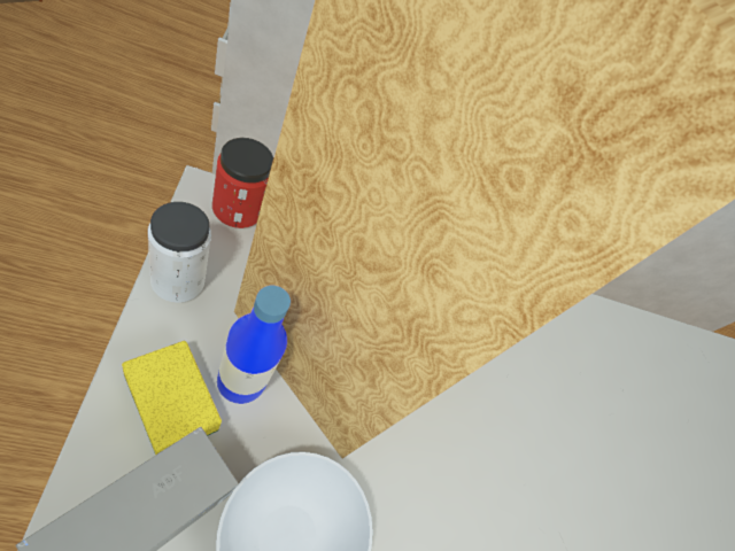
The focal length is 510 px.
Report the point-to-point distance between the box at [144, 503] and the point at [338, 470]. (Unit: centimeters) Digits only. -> 19.8
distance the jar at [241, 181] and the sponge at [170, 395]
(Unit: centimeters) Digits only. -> 27.4
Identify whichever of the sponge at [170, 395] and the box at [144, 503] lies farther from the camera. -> sponge
